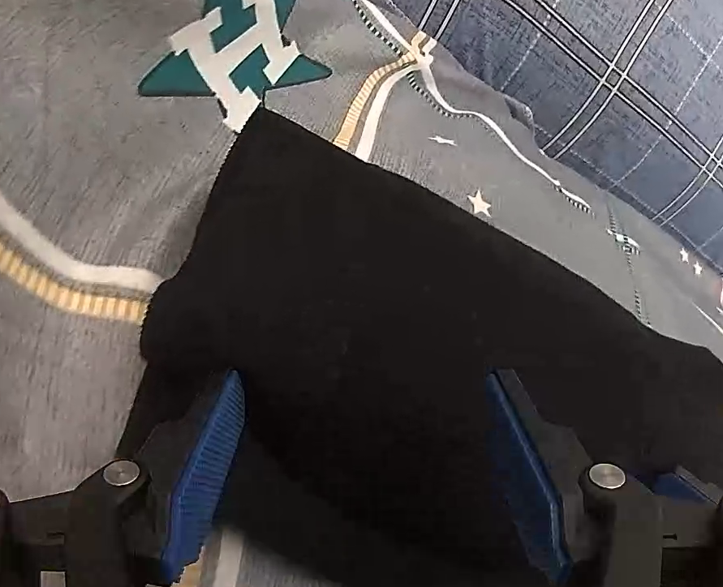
How far do you reckon the surface at (x=690, y=163) is from the surface at (x=186, y=195)? approx 0.454 m
What's the z-distance of the surface at (x=104, y=230) from the camera? Close to 0.143 m.
Is the surface at (x=112, y=163) farther from the camera than the surface at (x=682, y=169), or is it the other way around? It would be the surface at (x=682, y=169).
Less than 0.21 m from the camera: is that where the surface at (x=497, y=169) is? Reply YES or NO. NO
